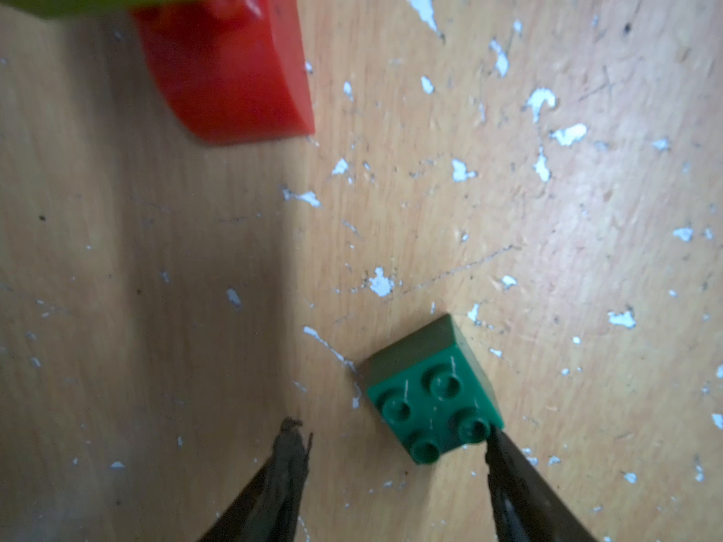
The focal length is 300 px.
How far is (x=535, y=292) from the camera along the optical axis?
9.3 cm

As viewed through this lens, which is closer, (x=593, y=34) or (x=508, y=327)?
(x=593, y=34)

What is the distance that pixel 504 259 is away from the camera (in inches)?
3.63

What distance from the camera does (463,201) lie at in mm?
89

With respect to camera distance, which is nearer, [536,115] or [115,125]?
[536,115]

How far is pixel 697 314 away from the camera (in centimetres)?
8.7

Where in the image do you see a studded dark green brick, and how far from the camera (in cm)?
(432, 403), 9.1 cm

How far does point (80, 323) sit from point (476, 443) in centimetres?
14.9

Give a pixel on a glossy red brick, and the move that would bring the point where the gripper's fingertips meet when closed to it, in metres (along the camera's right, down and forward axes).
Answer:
(227, 80), offset (-0.039, -0.092, -0.021)

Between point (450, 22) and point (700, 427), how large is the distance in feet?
0.500

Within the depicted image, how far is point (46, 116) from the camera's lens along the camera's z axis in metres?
0.103

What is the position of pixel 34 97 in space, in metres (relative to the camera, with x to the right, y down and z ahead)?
(-0.097, -0.049, 0.101)

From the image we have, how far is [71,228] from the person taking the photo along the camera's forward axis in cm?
11.3

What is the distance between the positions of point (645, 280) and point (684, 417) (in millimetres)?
55

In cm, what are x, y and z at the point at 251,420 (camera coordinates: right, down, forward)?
(-4.4, 5.7, 12.8)

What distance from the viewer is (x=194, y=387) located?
127 mm

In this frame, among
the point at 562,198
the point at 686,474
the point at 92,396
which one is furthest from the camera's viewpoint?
the point at 92,396

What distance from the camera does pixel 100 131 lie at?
10.1 centimetres

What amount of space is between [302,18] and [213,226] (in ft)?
0.206
